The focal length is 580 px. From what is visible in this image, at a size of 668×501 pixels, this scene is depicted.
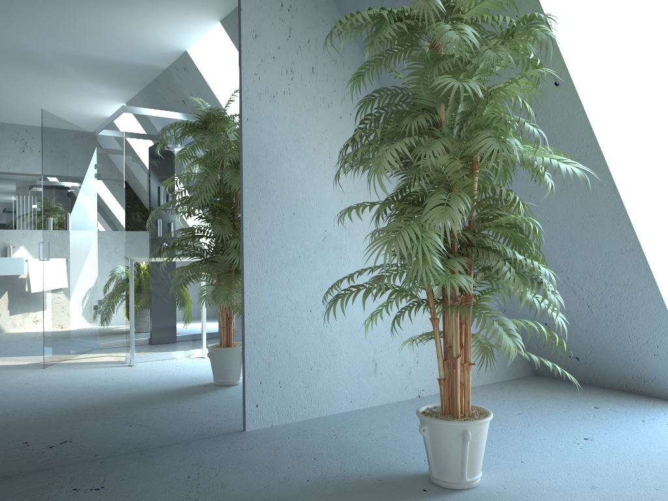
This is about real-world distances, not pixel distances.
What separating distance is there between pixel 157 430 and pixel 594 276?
2368 mm

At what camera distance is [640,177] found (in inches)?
111

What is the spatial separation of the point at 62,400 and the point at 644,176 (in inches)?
112

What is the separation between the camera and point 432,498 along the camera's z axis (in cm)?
203

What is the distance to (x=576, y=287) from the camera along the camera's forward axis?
10.8ft

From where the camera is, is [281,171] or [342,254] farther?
[342,254]

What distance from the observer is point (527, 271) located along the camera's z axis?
195cm

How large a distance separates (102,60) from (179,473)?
177cm

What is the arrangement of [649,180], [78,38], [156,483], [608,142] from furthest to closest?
[649,180], [608,142], [78,38], [156,483]

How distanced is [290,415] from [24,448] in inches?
47.9

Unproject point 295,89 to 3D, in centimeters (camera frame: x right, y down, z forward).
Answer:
(-20, -85, 303)

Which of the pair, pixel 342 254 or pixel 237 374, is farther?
pixel 342 254

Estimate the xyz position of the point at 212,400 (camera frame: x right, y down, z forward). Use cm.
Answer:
(-58, 72, 276)

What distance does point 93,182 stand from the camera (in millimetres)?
2480

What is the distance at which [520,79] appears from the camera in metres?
1.94

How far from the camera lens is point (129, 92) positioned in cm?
257

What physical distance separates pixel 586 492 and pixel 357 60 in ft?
7.87

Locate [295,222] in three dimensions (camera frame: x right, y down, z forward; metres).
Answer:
(-0.20, -0.14, 3.02)

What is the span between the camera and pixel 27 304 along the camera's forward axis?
2331mm

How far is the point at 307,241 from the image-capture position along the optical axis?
3.06 meters

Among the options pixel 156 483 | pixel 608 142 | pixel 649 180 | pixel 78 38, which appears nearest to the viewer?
pixel 156 483

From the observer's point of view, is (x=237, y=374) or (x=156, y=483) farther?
(x=237, y=374)

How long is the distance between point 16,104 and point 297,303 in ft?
5.08
